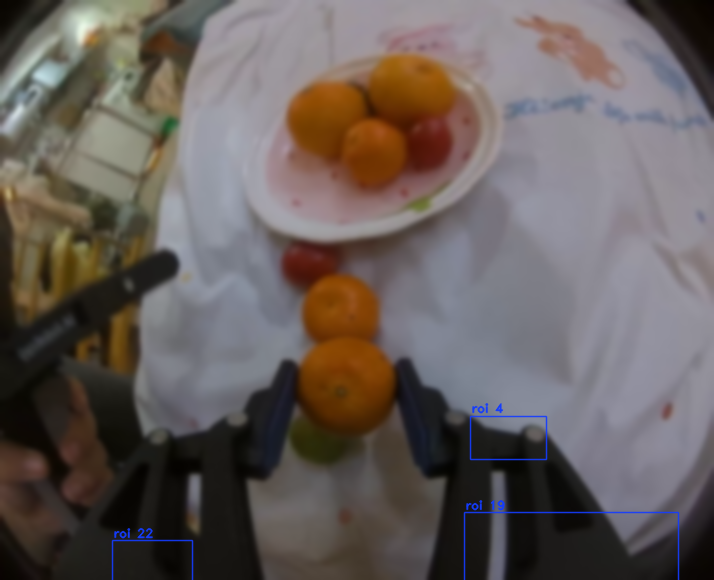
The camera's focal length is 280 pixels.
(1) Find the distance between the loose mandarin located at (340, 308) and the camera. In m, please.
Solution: 0.142m.
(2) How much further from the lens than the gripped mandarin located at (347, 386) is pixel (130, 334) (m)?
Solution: 0.956m.
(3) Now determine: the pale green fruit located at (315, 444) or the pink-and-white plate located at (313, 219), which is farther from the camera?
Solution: The pink-and-white plate.
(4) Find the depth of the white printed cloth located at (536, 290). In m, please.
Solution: 0.115m.
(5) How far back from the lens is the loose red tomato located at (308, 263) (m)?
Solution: 0.165m.
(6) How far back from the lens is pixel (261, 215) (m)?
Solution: 0.178m.
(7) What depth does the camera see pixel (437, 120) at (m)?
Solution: 0.143m.
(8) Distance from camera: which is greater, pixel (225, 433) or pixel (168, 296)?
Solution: Pixel (168, 296).
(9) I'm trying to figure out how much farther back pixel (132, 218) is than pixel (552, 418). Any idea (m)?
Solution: 1.238m.
